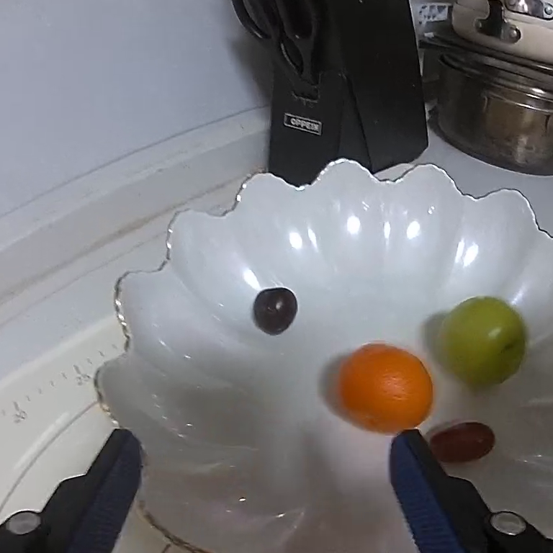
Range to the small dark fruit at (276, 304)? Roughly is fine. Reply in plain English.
That's 0.26 m.

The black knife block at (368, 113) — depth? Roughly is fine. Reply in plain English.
0.35 m.

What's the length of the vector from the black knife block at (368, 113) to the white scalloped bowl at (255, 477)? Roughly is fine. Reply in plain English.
Around 0.31 m, point to point.

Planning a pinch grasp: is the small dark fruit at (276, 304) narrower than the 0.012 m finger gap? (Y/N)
N

